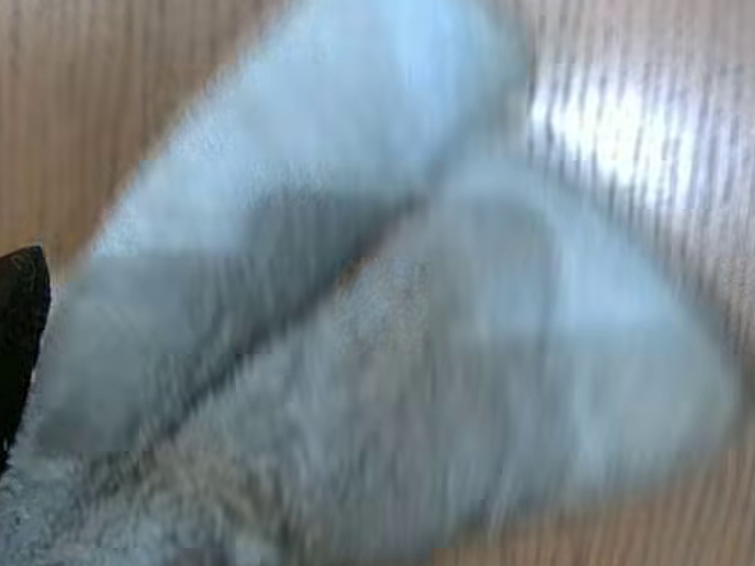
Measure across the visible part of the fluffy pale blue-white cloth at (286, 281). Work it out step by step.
Real span ≈ 23.7 cm
Endpoints: (228, 73), (366, 564)
Span in pixels = √((366 − 228)² + (564 − 73)²) = 510 px
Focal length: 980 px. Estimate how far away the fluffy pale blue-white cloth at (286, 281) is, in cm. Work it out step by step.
Distance from the camera = focal length × real span ÷ span in pixels = 980 × 23.7 ÷ 510 = 45.5 cm
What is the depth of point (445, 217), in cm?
43.8
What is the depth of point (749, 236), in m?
0.43
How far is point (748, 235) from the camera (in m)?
0.43
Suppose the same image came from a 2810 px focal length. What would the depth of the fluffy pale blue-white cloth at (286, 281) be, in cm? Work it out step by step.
Distance from the camera = focal length × real span ÷ span in pixels = 2810 × 23.7 ÷ 510 = 130.6 cm
